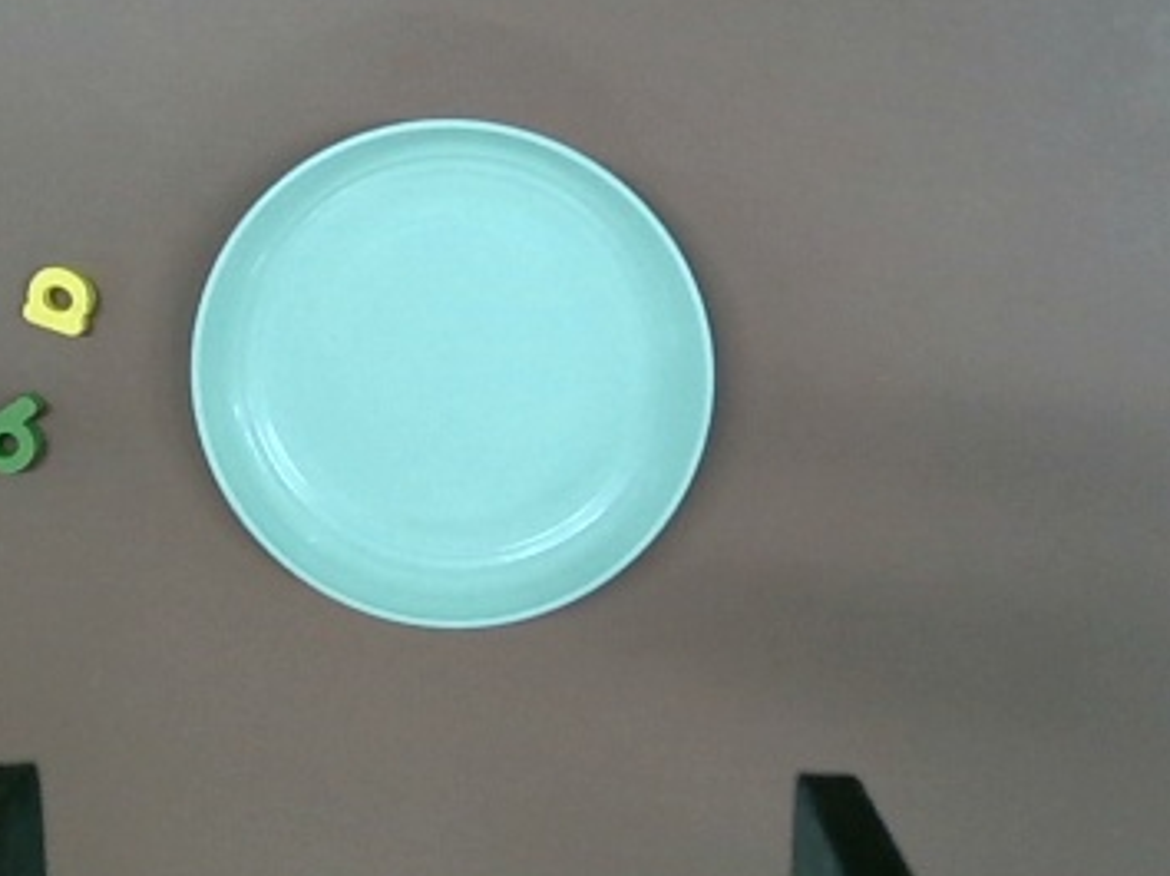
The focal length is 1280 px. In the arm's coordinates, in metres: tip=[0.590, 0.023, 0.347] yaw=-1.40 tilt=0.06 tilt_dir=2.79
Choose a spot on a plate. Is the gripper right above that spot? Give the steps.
Plate: pixel (451, 348)
Spot straight below the gripper: (505, 339)
Offset right in the picture ≈ -0.022 m
Offset up in the picture ≈ -0.003 m
Picture right, in the arm's axes = (cos(yaw), sin(yaw)) = (cos(-1.40), sin(-1.40)) = (0.170, -0.985)
Picture up, in the arm's axes = (-sin(yaw), cos(yaw)) = (0.985, 0.170)
Move = offset right × picture right + offset up × picture up = -0.022 × (0.170, -0.985) + (-0.003) × (0.985, 0.170) = (-0.007, 0.021) m
New position = tip + move = (0.590, 0.023) + (-0.007, 0.021) = (0.583, 0.044) m
Length of the move = √((-0.007)² + 0.021²) = 0.022 m
Lined up (within 0.02 m)? 0.022 ≥ 0.02, so no
